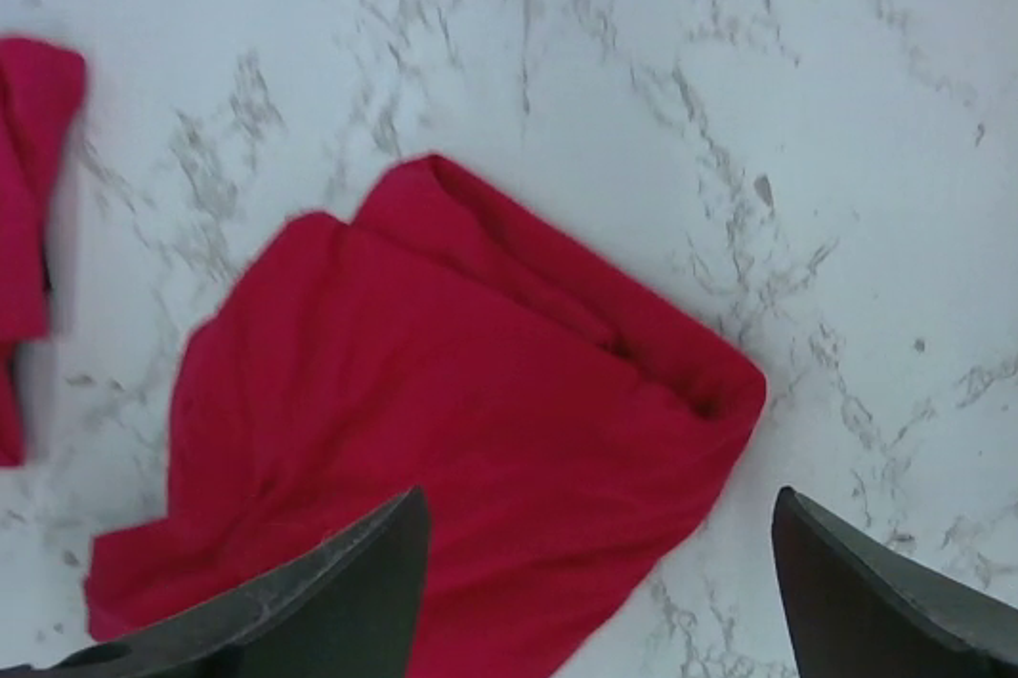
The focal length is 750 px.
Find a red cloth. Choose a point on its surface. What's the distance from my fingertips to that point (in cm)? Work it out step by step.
Where the fingertips would meet: pixel (598, 511), depth ≈ 14.9 cm
Red cloth: pixel (434, 342), depth ≈ 31.6 cm
Forward = object depth - fingertip depth = 31.6 - 14.9 = 16.7 cm
Right of the fingertips ≈ -7.1 cm
Down from the fingertips ≈ -4.8 cm
Distance = sqrt(forward^2 + right^2 + down^2) = sqrt(16.7^2 + (-7.1)^2 + (-4.8)^2) = 18.8 cm
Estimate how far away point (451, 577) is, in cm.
31.2
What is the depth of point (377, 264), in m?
0.33
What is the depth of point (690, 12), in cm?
34.8
